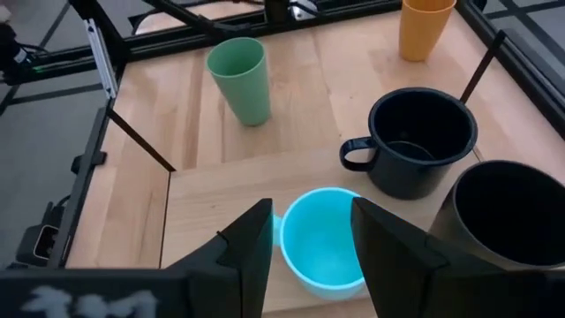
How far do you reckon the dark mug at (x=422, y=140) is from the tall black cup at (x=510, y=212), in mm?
about 145 millimetres

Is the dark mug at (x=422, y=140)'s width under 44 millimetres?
no

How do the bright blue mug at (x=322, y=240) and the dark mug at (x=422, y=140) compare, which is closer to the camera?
the bright blue mug

